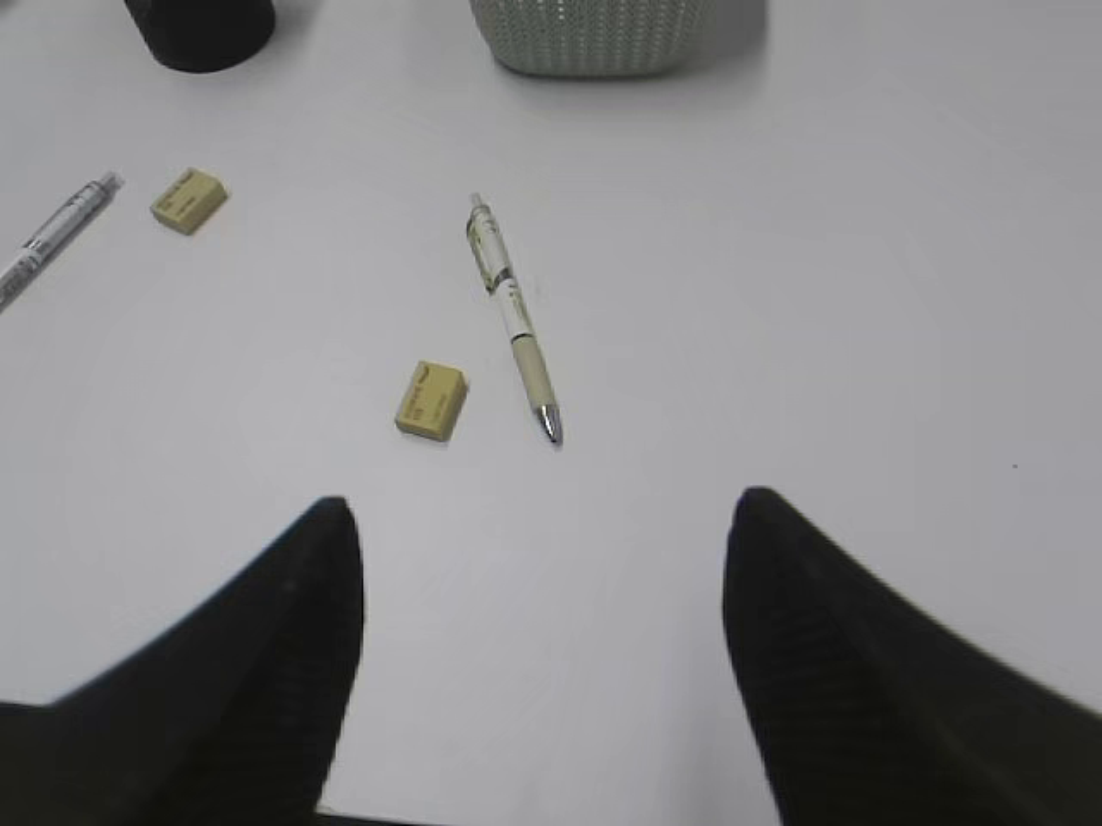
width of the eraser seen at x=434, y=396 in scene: 2.4 centimeters
